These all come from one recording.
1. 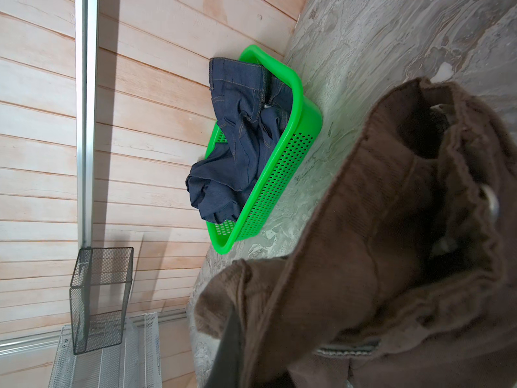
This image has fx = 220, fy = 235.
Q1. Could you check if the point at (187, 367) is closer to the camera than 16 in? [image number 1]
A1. no

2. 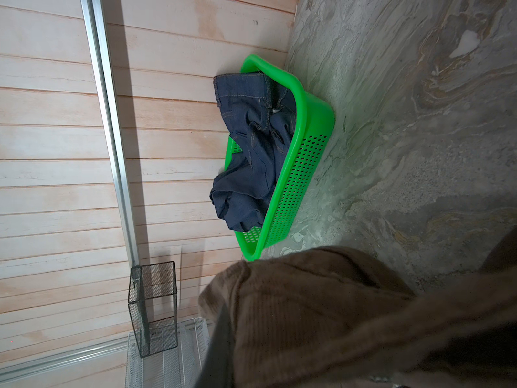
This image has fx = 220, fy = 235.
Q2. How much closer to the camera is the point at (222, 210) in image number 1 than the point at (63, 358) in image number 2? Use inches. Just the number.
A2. 10.0

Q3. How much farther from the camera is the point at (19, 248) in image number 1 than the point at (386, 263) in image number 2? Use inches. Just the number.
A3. 8.7

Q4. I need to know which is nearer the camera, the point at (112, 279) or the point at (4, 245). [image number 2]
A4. point at (4, 245)

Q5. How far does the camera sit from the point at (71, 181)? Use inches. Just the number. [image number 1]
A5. 19.5

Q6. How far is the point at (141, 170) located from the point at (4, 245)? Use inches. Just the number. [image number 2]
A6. 15.7

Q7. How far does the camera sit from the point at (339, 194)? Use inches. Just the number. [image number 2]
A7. 14.8

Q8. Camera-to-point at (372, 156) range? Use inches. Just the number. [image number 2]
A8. 12.5

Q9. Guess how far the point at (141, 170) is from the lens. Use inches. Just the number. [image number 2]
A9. 20.9

